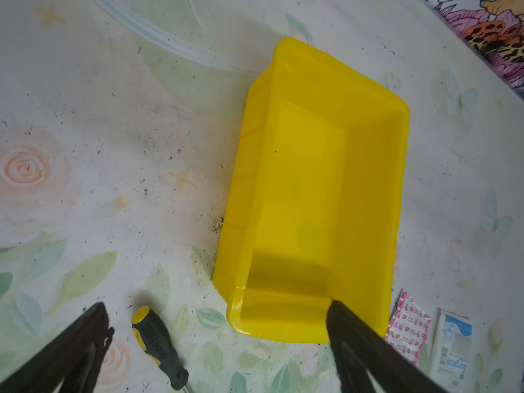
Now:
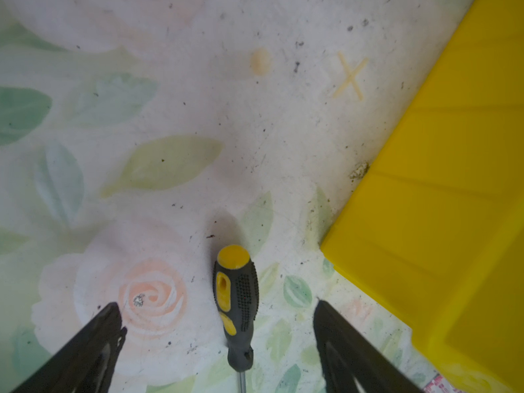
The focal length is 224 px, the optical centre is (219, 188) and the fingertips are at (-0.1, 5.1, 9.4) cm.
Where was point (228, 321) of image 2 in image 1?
[151, 356]
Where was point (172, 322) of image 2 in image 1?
[123, 372]
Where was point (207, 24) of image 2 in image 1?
[84, 199]
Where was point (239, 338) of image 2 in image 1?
[164, 365]
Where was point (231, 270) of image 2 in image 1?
[137, 324]
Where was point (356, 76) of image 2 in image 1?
[187, 178]
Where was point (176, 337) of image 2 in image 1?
[130, 383]
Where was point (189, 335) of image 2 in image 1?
[140, 377]
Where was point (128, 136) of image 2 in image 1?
[58, 272]
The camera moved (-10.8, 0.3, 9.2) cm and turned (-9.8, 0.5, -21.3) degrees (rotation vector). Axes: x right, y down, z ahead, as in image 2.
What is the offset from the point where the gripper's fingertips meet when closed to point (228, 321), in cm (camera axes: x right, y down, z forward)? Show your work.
Same point in image 1: (151, 356)
Lens distortion: small
Corrected for the turn = (151, 356) rotated by (9.8, -0.5, 21.3) degrees = (110, 272)
Shift in x = 110 - 228 = -118 px
Pixels from centre = 110 - 219 = -109 px
Depth = (focal length * move right - pixels from centre * move ahead) / shift = (224 * (-10.8) - (-109) * 9.2) / (-118) = (-2419.2 - (-1002.8)) / (-118) = -1416.4 / (-118) = 12.0 cm
Right of the camera ~ 0.5 cm
Down from the camera ~ 6.6 cm
From the fingertips = (right, down, depth) - fingertips = (0.5, 6.6, 12.0) - (-0.1, 5.1, 9.4) = (0.6, 1.5, 2.6) cm
Between the fingers? no
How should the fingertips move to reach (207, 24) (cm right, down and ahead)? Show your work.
Same point in image 1: (84, 199)
Lens distortion: small
Corrected for the turn = (84, 199) rotated by (9.8, -0.5, 21.3) degrees = (90, 109)
Shift in x = 90 - 207 = -117 px
Pixels from centre = 90 - 219 = -129 px
Depth = (focal length * move right - pixels from centre * move ahead) / shift = (224 * (-10.8) - (-129) * 9.2) / (-117) = (-2419.2 - (-1186.8)) / (-117) = -1232.4 / (-117) = 10.5 cm
Right of the camera ~ -0.6 cm
Down from the camera ~ -7.2 cm
From the fingertips = (right, down, depth) - fingertips = (-0.6, -7.2, 10.5) - (-0.1, 5.1, 9.4) = (-0.5, -12.3, 1.1) cm
Between the fingers? no
